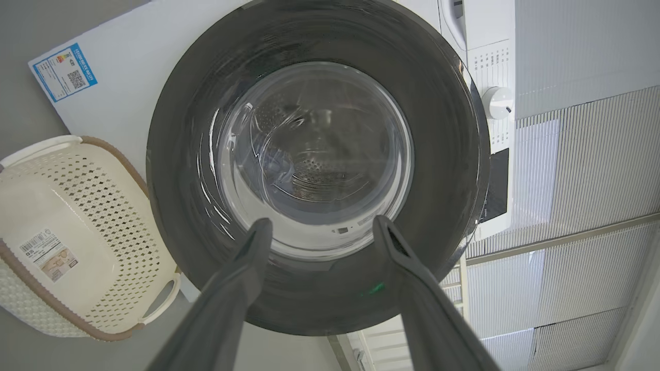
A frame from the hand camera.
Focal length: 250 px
**Would you say the door @ [319, 150] sits under 82 centimetres away from the camera?**
yep

**Need depth of point [584, 322] from the camera. Answer in cm. No need to be exact. Say it as you would aloud.**
one hundred seventy centimetres

**What's the depth of point [322, 20] in this frame (cm)? No need to be exact. Say it as you would aloud.**
thirty-three centimetres

**Camera-to-point [506, 268] range (cm)? No need to be exact. Say it as you would aloud.**
one hundred fifty-six centimetres

**Which one is closer to the lens, point [538, 301] or point [53, 233], in this image?**
point [53, 233]

**Check whether the distance from the camera to point [279, 204] is below 30 centimetres.**
nope

**How much distance separates the camera from point [275, 32] (cm)? No need to be exact. Say it as you would aloud.**
thirty-four centimetres

